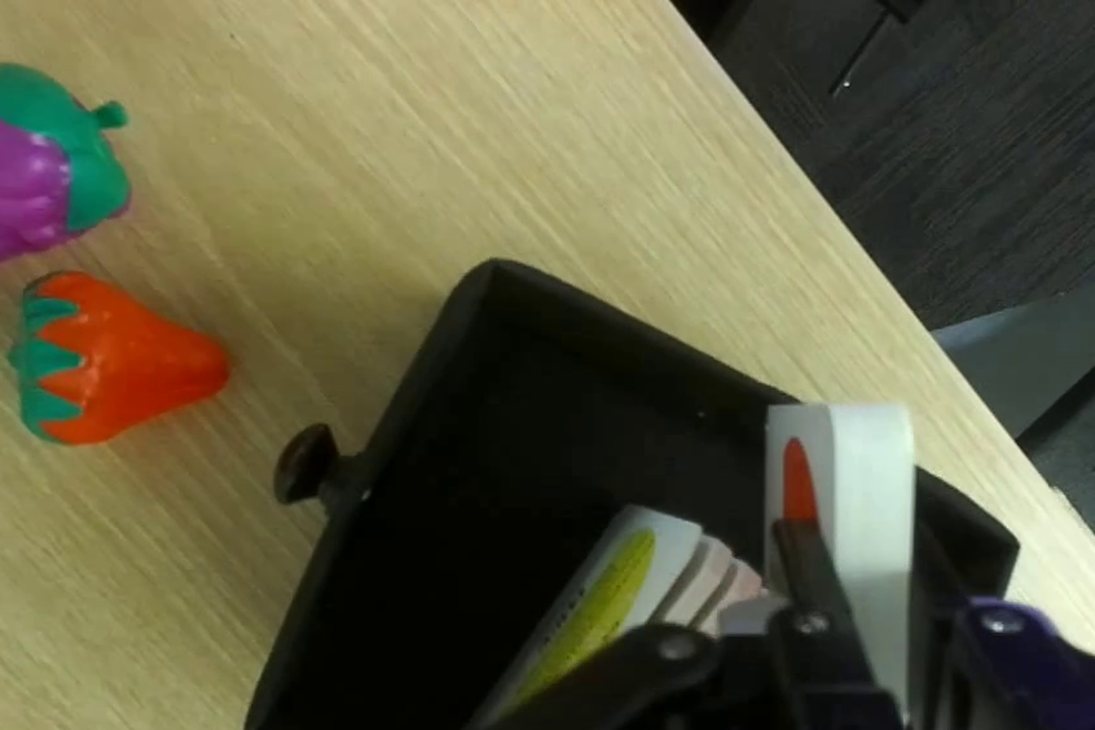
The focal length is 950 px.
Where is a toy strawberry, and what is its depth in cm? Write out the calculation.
Position in the image: (123, 363)
Opposite edges: (101, 442), (134, 297)
Size in pixels = √((134 - 101)² + (442 - 297)²) = 149 px
Physical size ≈ 4.0 cm
Depth = focal length · physical size / size in pixels = 950 · 4.0 / 149 = 25.5 cm
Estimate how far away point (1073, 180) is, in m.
1.247
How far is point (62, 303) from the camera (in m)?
0.238
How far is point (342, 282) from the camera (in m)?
0.291
